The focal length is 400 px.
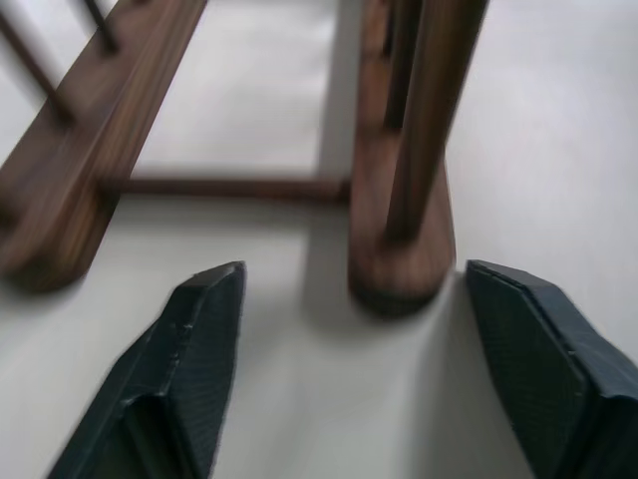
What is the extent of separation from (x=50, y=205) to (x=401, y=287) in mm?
96

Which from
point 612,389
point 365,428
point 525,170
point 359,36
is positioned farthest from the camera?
point 359,36

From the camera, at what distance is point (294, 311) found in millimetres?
102

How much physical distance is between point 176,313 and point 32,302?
67mm

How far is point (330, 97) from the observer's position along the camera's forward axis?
0.494 feet

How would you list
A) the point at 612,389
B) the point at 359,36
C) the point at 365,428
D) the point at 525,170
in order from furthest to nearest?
the point at 359,36, the point at 525,170, the point at 365,428, the point at 612,389

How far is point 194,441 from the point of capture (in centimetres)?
6.5

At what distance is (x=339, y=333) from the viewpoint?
9.9cm

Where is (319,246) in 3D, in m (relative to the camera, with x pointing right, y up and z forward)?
(0.000, -0.002, 0.111)

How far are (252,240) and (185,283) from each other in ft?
0.11

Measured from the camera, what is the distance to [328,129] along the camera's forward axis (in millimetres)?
141

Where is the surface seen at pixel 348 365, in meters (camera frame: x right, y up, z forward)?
(0.007, -0.030, 0.094)

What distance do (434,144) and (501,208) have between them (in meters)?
0.06

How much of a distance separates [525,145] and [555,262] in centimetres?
4.5

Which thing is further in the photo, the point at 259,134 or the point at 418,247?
the point at 259,134

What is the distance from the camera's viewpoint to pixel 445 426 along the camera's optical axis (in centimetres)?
8.6

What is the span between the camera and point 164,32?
162mm

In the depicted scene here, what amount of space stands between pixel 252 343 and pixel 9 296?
0.238 ft

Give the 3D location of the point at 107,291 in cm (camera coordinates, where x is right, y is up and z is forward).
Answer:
(-5.9, -1.4, 10.9)

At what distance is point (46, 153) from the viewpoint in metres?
0.12

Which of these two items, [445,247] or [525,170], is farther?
[525,170]

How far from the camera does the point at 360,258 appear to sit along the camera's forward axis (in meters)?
0.09

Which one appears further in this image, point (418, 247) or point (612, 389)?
point (418, 247)
